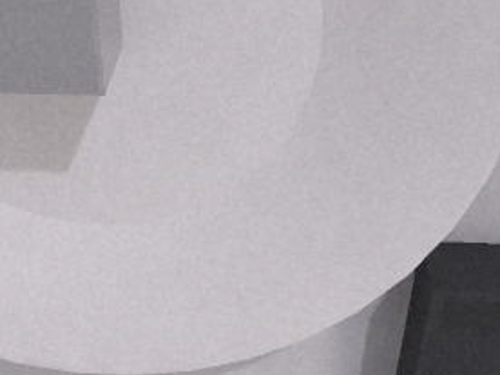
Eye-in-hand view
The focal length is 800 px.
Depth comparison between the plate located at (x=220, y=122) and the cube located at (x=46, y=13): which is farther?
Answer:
plate
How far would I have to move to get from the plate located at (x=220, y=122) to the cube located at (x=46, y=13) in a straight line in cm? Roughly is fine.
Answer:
7
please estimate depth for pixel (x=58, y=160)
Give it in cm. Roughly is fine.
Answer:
25
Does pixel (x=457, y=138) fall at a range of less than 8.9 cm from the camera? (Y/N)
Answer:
N
